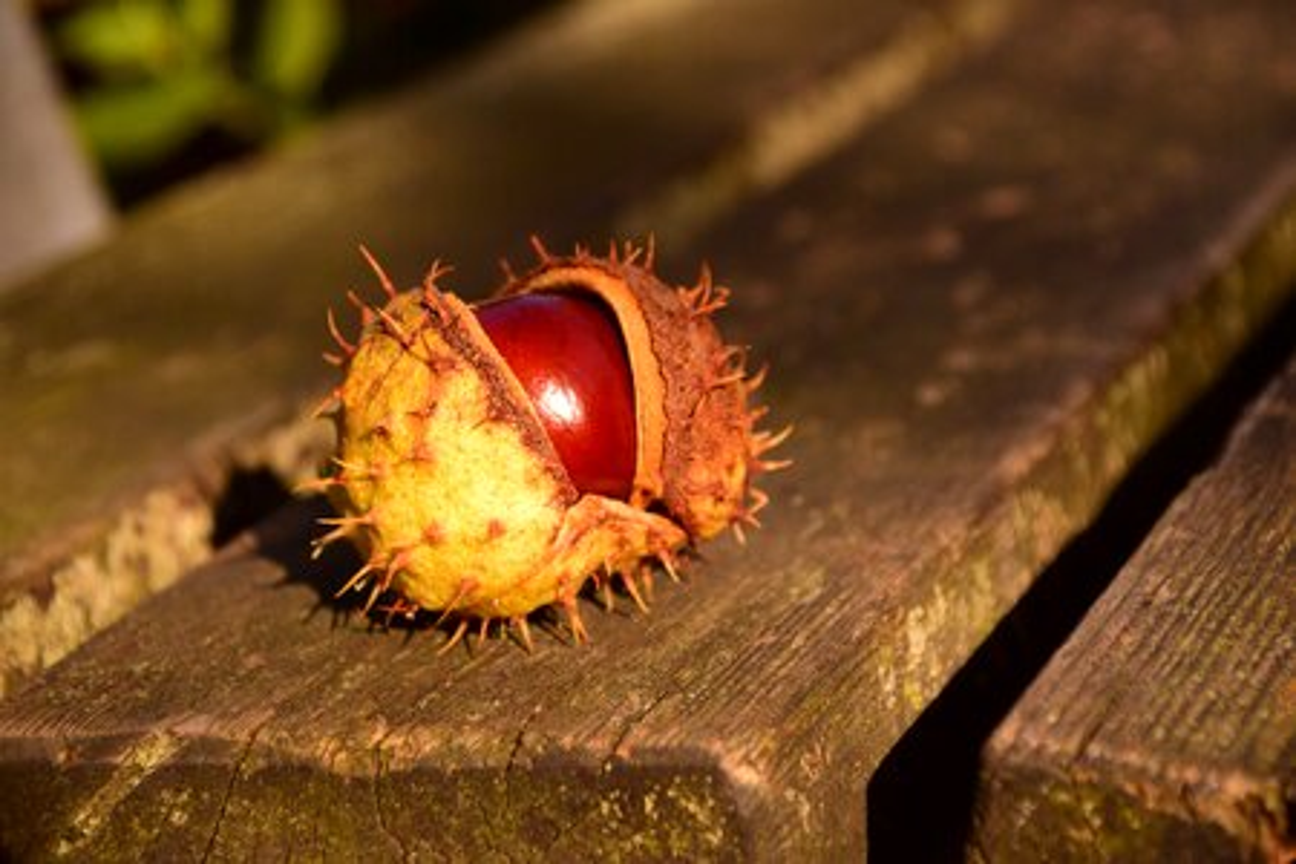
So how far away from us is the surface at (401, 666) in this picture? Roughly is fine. 0.35m
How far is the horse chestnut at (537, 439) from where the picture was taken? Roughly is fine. 0.34m
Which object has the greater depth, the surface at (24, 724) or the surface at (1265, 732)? the surface at (24, 724)
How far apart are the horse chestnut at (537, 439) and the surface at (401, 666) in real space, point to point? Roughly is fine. 0.04m
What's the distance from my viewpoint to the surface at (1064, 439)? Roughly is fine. 0.39m
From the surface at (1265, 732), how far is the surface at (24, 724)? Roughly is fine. 0.16m
